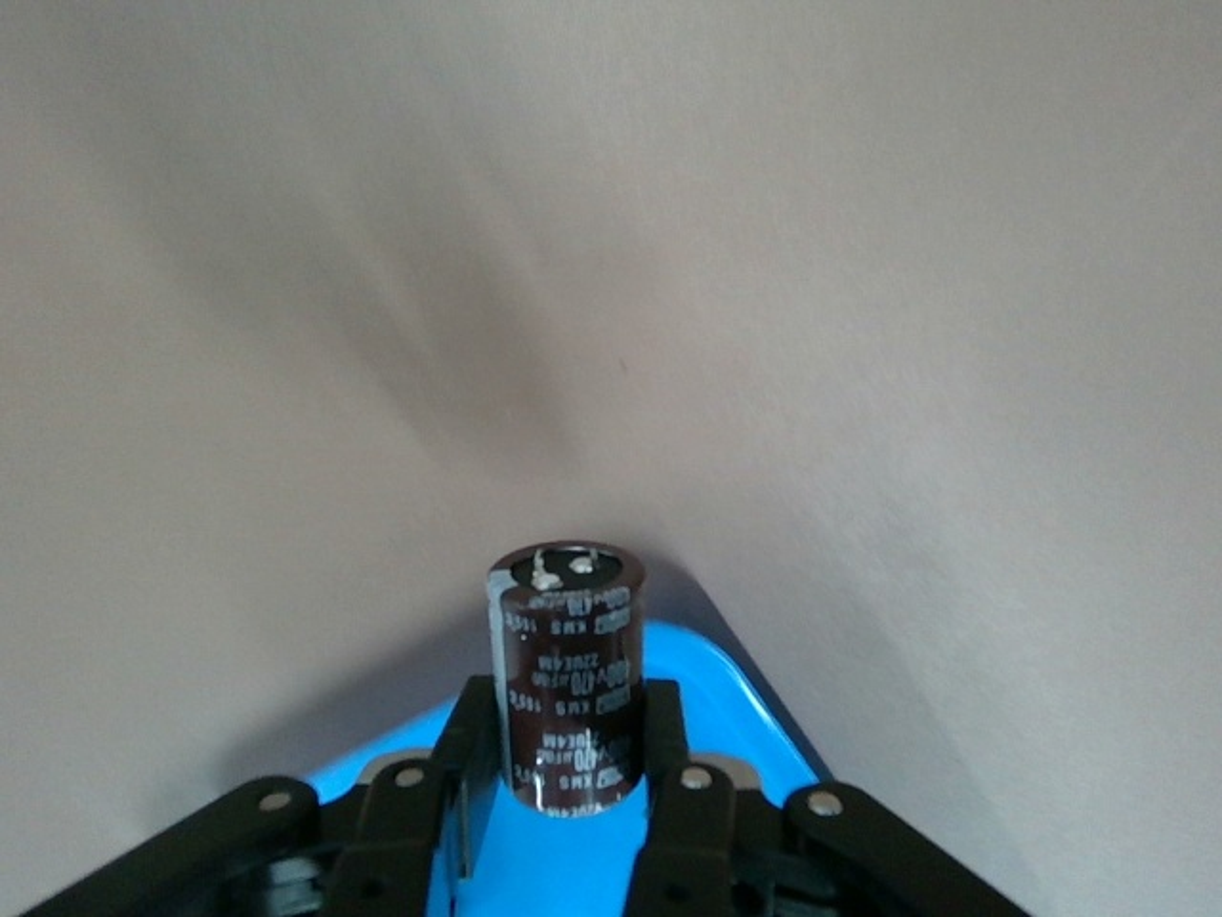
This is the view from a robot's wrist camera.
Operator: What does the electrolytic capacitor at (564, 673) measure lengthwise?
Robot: 2.0 in
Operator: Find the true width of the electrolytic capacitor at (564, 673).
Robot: 1.1 in
